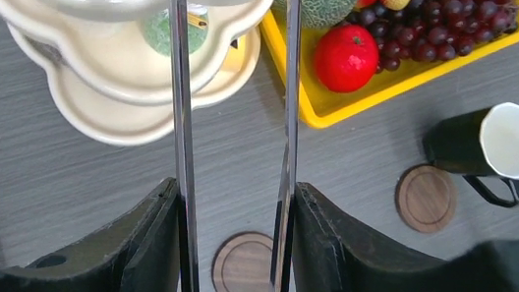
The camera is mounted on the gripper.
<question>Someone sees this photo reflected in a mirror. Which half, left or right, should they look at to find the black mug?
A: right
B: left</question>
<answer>B</answer>
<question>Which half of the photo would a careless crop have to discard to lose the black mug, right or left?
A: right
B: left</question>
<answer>A</answer>
